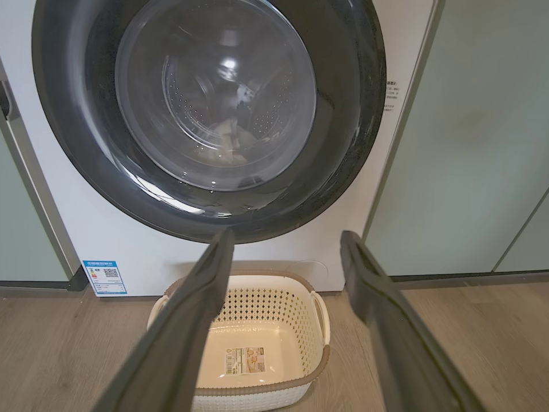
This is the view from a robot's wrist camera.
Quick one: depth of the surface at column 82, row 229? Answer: Approx. 21.1 inches.
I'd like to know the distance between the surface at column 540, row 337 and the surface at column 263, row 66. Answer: Approx. 35.4 inches.
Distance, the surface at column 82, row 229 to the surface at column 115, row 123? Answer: Approx. 9.1 inches.
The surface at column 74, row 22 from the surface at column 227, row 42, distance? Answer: Approx. 7.3 inches.
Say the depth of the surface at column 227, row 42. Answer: Approx. 15.2 inches.
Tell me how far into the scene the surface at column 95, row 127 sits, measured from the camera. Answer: Approx. 16.3 inches.
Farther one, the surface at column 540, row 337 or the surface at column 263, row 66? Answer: The surface at column 540, row 337.
